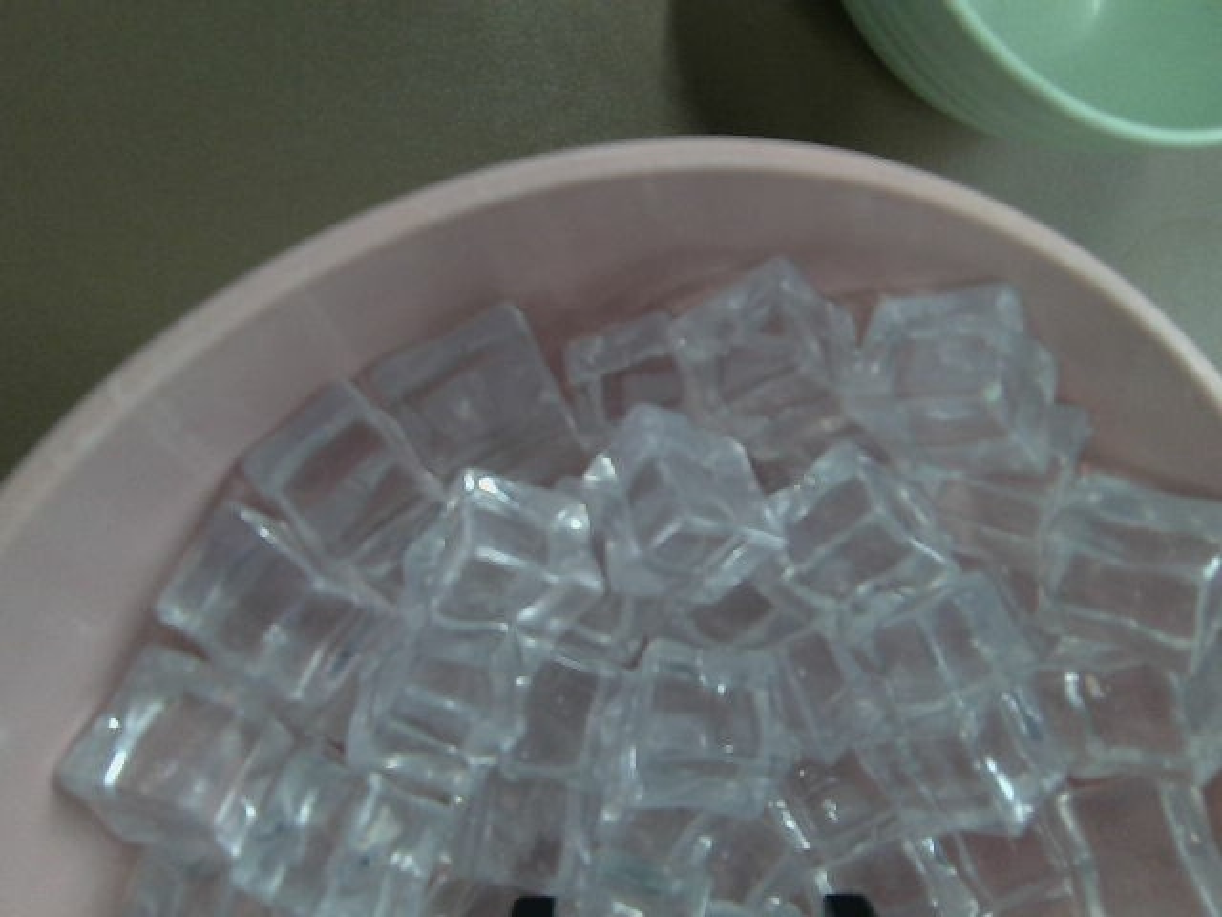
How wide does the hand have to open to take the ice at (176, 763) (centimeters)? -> 2.8 cm, roughly.
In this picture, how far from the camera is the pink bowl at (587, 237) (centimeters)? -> Its depth is about 11.4 cm.
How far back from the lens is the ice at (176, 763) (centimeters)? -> Its depth is about 12.9 cm.
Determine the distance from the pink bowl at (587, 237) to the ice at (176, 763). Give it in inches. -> They're about 3.8 in apart.
